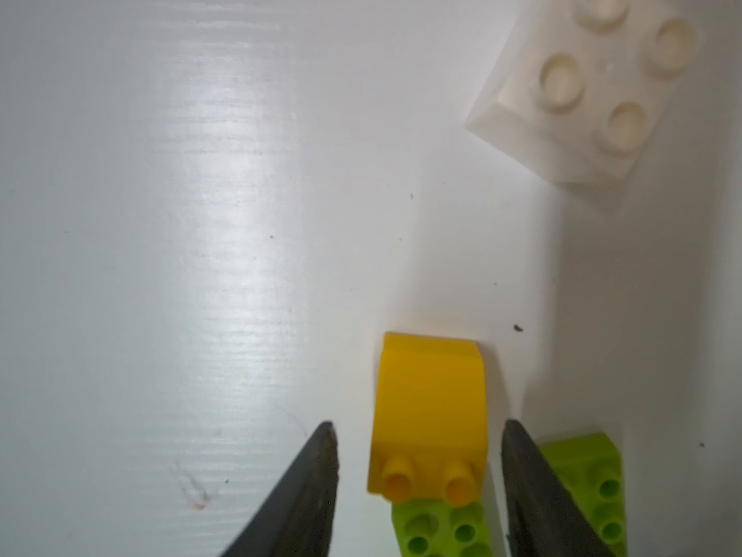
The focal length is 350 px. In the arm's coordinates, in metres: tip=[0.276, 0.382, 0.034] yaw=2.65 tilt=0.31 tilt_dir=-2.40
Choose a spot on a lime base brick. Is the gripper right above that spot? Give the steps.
Lime base brick: at (441, 533)
Where the gripper would land: (419, 397)
Gap right in the picture ≈ 0.007 m
Gap up in the picture ≈ -0.038 m
Picture right, in the arm's axes = (cos(yaw), sin(yaw)) = (cos(2.65), sin(2.65)) = (-0.882, 0.472)
Picture up, in the arm's axes = (-sin(yaw), cos(yaw)) = (-0.472, -0.882)
Move = gap right × picture right + gap up × picture up = 0.007 × (-0.882, 0.472) + (-0.038) × (-0.472, -0.882) = (0.012, 0.037) m
Goal = tip + move = (0.276, 0.382) + (0.012, 0.037) = (0.288, 0.419) m
Distance to move = √(0.012² + 0.037²) = 0.039 m
Lined up (within 0.02 m)? 0.039 ≥ 0.02, so no
